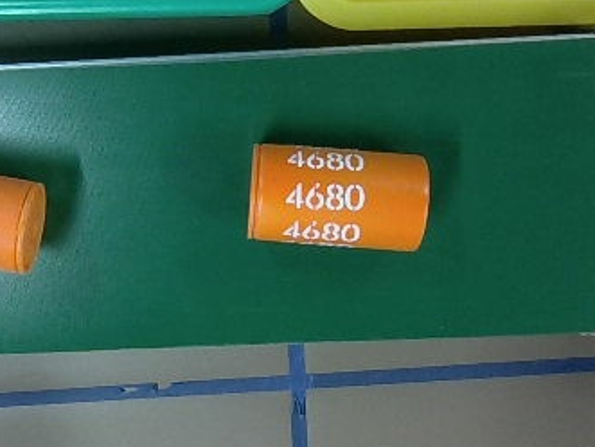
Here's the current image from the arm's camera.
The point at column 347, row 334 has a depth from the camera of 43.6 cm.
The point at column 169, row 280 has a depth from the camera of 42.5 cm.
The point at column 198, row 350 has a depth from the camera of 50.9 cm.
